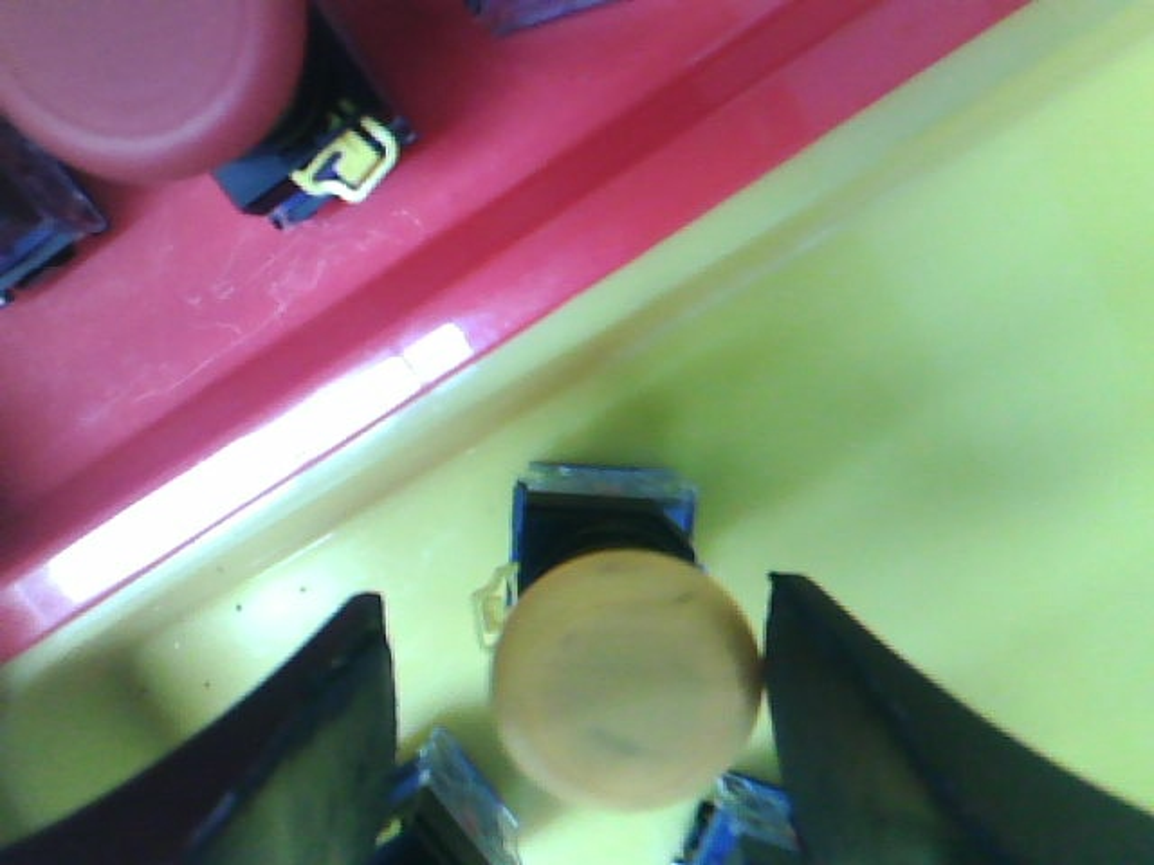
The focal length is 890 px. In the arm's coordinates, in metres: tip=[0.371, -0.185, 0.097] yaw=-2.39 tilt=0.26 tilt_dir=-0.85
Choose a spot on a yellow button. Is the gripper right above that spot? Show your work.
Yellow button: at (626, 678)
Where the gripper would land: (593, 640)
Offset right in the picture ≈ 0.004 m
Offset up in the picture ≈ -0.006 m
Picture right, in the arm's axes = (cos(yaw), sin(yaw)) = (cos(-2.39), sin(-2.39)) = (-0.731, -0.683)
Picture up, in the arm's axes = (-sin(yaw), cos(yaw)) = (0.683, -0.731)
Move = offset right × picture right + offset up × picture up = 0.004 × (-0.731, -0.683) + (-0.006) × (0.683, -0.731) = (-0.007, 0.002) m
Target = tip + move = (0.371, -0.185) + (-0.007, 0.002) = (0.364, -0.183) m
Length of the move = √((-0.007)² + 0.002²) = 0.007 m
Lined up (within 0.02 m)? 0.007 < 0.02, so yes
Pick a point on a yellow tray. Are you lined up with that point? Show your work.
Yellow tray: at (938, 359)
Where the gripper would land: (593, 640)
Offset right in the picture ≈ 0.077 m
Offset up in the picture ≈ 0.034 m
Picture right, in the arm's axes = (cos(yaw), sin(yaw)) = (cos(-2.39), sin(-2.39)) = (-0.731, -0.683)
Picture up, in the arm's axes = (-sin(yaw), cos(yaw)) = (0.683, -0.731)
Move = offset right × picture right + offset up × picture up = 0.077 × (-0.731, -0.683) + 0.034 × (0.683, -0.731) = (-0.033, -0.077) m
Target = tip + move = (0.371, -0.185) + (-0.033, -0.077) = (0.338, -0.262) m
Length of the move = √((-0.033)² + (-0.077)²) = 0.084 m
Lined up (within 0.02 m)? 0.084 ≥ 0.02, so no
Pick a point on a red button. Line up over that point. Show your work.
Red button: at (146, 72)
Where the gripper would land: (593, 640)
Offset right in the picture ≈ -0.051 m
Offset up in the picture ≈ 0.073 m
Picture right, in the arm's axes = (cos(yaw), sin(yaw)) = (cos(-2.39), sin(-2.39)) = (-0.731, -0.683)
Picture up, in the arm's axes = (-sin(yaw), cos(yaw)) = (0.683, -0.731)
Move = offset right × picture right + offset up × picture up = -0.051 × (-0.731, -0.683) + 0.073 × (0.683, -0.731) = (0.087, -0.019) m
Target = tip + move = (0.371, -0.185) + (0.087, -0.019) = (0.458, -0.204) m
Length of the move = √(0.087² + (-0.019)²) = 0.089 m
Lined up already (within 0.02 m)? 0.089 ≥ 0.02, so no
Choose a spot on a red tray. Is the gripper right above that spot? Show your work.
Red tray: at (361, 323)
Where the gripper would land: (593, 640)
Offset right in the picture ≈ -0.043 m
Offset up in the picture ≈ 0.044 m
Picture right, in the arm's axes = (cos(yaw), sin(yaw)) = (cos(-2.39), sin(-2.39)) = (-0.731, -0.683)
Picture up, in the arm's axes = (-sin(yaw), cos(yaw)) = (0.683, -0.731)
Move = offset right × picture right + offset up × picture up = -0.043 × (-0.731, -0.683) + 0.044 × (0.683, -0.731) = (0.061, -0.003) m
Target = tip + move = (0.371, -0.185) + (0.061, -0.003) = (0.432, -0.188) m
Length of the move = √(0.061² + (-0.003)²) = 0.061 m
Lined up (within 0.02 m)? 0.061 ≥ 0.02, so no
